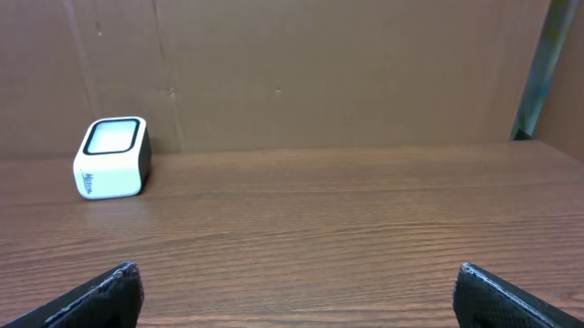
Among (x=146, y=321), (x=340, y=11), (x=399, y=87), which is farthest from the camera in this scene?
(x=399, y=87)

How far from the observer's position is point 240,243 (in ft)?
1.268

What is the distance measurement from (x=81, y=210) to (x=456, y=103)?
0.656 meters

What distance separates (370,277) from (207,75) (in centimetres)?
42.8

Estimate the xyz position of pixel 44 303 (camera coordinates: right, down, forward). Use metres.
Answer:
(-0.239, 0.135, 0.313)

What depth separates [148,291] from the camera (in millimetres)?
324

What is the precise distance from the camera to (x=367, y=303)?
0.305m

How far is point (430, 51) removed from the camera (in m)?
0.565

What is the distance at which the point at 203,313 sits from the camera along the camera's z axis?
0.299 metres

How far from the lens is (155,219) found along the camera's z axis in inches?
17.12

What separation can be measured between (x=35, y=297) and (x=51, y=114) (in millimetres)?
399

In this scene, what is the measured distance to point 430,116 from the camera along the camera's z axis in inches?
24.42

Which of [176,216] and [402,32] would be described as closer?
[176,216]

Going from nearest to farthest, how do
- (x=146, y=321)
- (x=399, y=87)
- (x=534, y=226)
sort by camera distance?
1. (x=146, y=321)
2. (x=534, y=226)
3. (x=399, y=87)

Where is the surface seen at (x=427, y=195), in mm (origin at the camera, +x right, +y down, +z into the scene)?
(199, 47, 472)

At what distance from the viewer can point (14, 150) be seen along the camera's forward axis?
2.036ft

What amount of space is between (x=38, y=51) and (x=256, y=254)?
513mm

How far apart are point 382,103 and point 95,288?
0.589m

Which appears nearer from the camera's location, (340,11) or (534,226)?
(534,226)

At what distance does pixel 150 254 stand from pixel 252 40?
37.1cm

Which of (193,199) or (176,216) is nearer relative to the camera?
(176,216)

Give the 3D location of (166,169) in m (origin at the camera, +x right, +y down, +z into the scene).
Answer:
(-0.218, 0.010, 0.567)

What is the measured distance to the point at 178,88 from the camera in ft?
1.897
